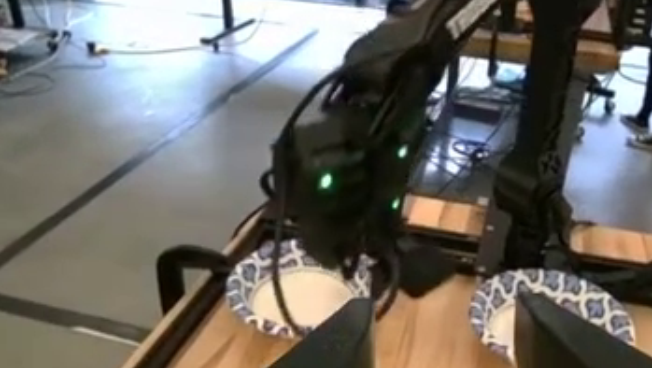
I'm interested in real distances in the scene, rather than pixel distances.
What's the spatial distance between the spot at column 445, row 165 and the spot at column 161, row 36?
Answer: ~319.9 cm
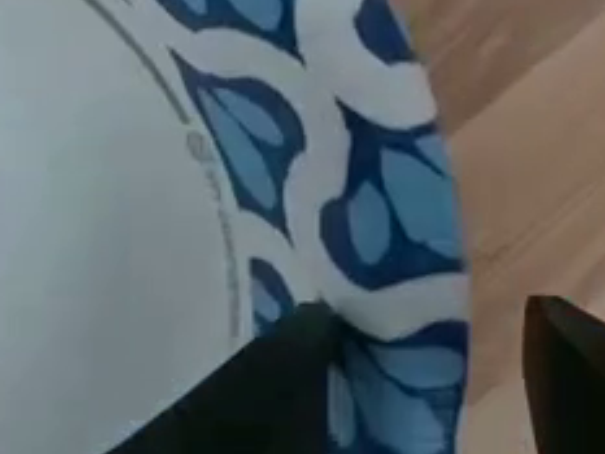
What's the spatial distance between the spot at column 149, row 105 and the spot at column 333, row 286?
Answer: ~4.2 cm
